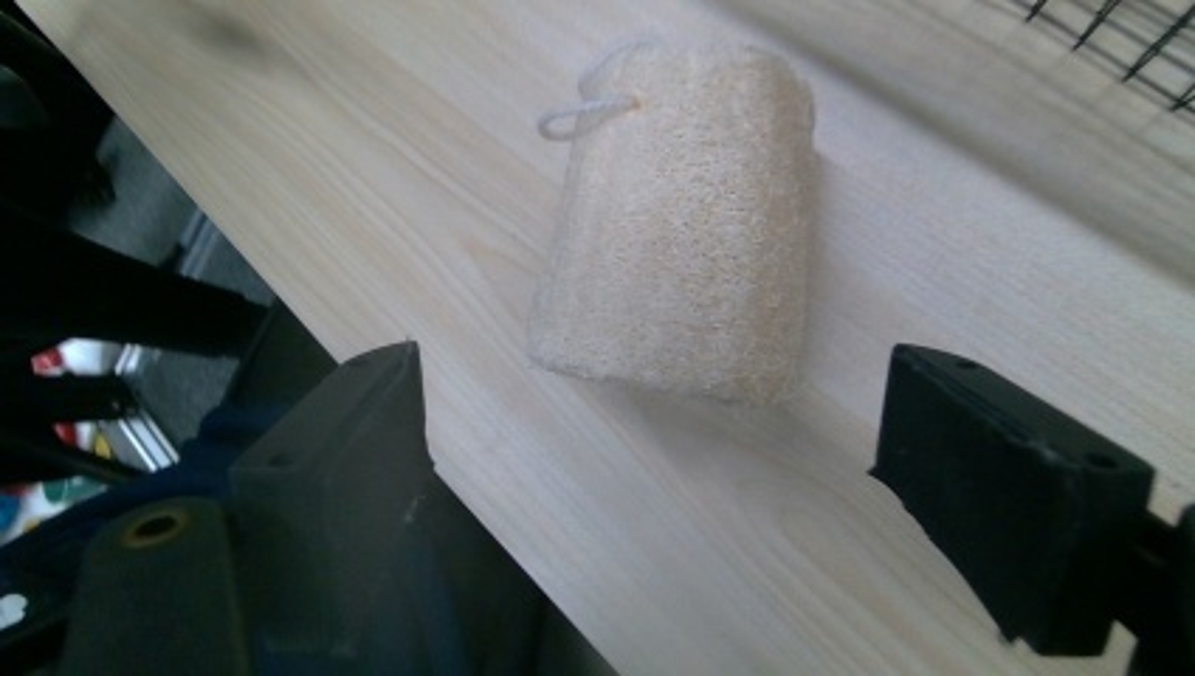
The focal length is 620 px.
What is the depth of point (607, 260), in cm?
13.1
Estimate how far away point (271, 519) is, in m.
0.065
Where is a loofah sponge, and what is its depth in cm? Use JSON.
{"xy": [669, 297], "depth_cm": 12.7}
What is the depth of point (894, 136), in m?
0.167
